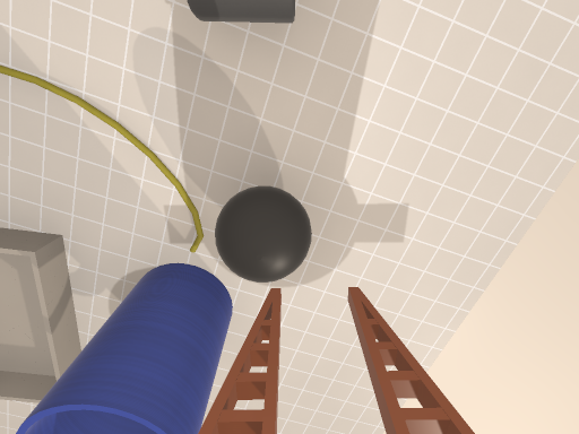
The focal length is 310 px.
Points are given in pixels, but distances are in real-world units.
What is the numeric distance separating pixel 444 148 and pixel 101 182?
8.16 inches

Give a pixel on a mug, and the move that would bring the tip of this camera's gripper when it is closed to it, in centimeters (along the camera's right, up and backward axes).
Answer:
[145,361], offset (-7.4, -3.2, -0.7)

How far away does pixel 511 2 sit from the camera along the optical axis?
0.151 m

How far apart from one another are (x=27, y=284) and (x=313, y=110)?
0.743 ft

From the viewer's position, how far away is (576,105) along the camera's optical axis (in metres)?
0.168

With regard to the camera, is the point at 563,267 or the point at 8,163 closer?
the point at 8,163

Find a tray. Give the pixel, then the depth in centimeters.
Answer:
(25, 317), 22.3 centimeters

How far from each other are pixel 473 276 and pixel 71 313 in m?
0.286

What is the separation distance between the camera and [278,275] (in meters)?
0.155

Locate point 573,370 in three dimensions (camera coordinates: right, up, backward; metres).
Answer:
(1.159, -0.624, -1.243)

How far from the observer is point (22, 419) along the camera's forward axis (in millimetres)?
269

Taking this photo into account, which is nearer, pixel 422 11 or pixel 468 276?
pixel 422 11

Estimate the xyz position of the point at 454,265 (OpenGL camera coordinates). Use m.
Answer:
(0.111, -0.033, -0.207)

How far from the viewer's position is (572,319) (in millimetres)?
1147

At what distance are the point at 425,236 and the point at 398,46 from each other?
0.114 meters

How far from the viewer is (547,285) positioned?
1.092m

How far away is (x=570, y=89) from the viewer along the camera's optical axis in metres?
0.165

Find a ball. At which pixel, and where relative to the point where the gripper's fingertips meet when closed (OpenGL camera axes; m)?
(262, 234), offset (-0.023, 0.024, -0.016)

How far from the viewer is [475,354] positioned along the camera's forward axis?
1216 millimetres

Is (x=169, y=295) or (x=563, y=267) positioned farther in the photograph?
(x=563, y=267)
